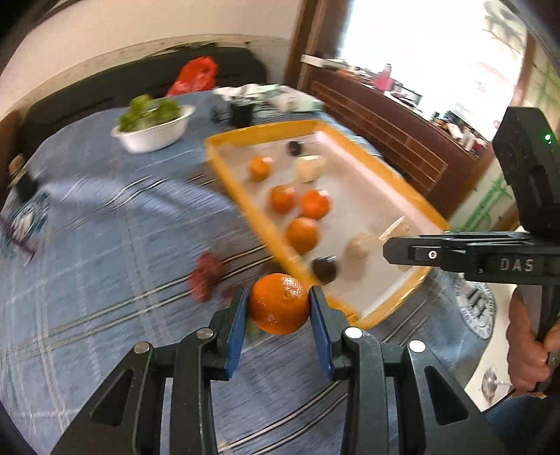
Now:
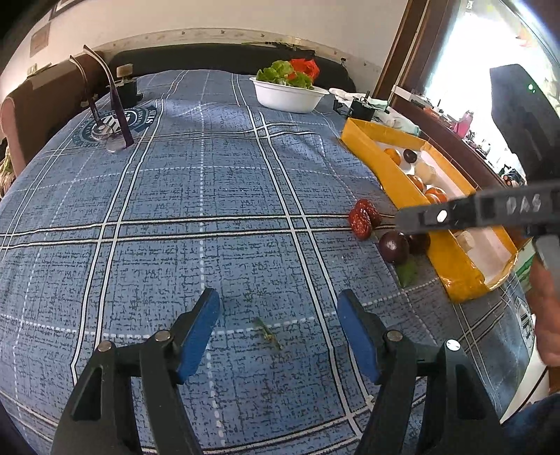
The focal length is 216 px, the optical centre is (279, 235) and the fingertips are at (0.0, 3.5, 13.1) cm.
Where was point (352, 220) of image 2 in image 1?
[193, 282]
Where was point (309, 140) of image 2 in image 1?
[161, 190]
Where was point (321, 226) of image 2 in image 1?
[167, 298]
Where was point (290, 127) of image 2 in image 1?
[143, 183]
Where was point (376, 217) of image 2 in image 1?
[217, 271]
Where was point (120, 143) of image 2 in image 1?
[27, 254]
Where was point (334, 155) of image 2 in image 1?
[188, 196]
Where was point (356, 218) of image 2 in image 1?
[193, 282]
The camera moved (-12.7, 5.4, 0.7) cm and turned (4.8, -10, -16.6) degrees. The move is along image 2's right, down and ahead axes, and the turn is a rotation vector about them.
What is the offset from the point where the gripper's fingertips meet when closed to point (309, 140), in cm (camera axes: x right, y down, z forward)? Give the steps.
Same point in image 1: (161, 190)
Lens distortion: too large to triangulate
Depth by eye ≈ 26.6 cm
Right of the camera ≈ 4.0 cm
Down from the camera ≈ -12.7 cm
From the fingertips = (right, down, depth) - fingertips = (4.0, -12.7, 26.6) - (0.0, 3.5, 13.1) = (4.0, -16.2, 13.5) cm
Between the fingers? no
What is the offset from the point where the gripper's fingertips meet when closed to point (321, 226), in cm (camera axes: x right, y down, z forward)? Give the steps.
Same point in image 1: (167, 298)
Lens distortion: too large to triangulate
Depth by eye ≈ 18.5 cm
Right of the camera = (x - centre x) · depth / focal length = (321 - 279) · 18.5 / 216 = 3.6 cm
Down from the camera = (y - centre y) · depth / focal length = (226 - 235) · 18.5 / 216 = -0.8 cm
From the fingertips = (right, down, depth) - fingertips = (3.6, -0.8, 18.5) - (0.0, 3.5, 13.1) = (3.6, -4.3, 5.4) cm
Between the fingers? no
